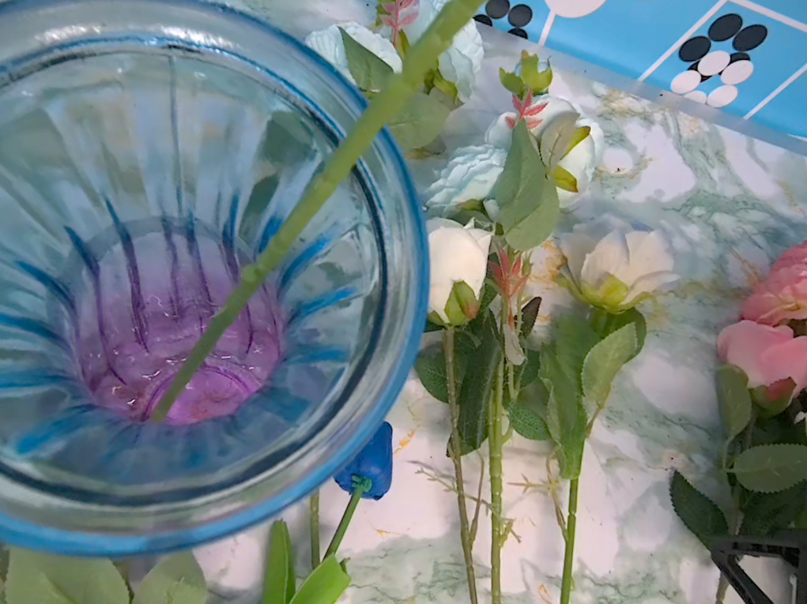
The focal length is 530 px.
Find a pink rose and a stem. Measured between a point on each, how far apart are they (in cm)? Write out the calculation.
Pink rose: pixel (771, 354), depth: about 36.5 cm
Stem: pixel (566, 588), depth: about 30.5 cm
Gap across the image: about 20.4 cm
Depth gap = 36.5 - 30.5 = 6.0 cm
Distance = sqrt(gap across the image^2 + depth gap^2) = sqrt(20.4^2 + 6.0^2) = 21.3 cm
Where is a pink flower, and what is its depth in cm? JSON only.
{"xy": [797, 292], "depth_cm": 39.0}
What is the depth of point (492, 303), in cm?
33.3
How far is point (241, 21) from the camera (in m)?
0.11
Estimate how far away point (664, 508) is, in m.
0.36
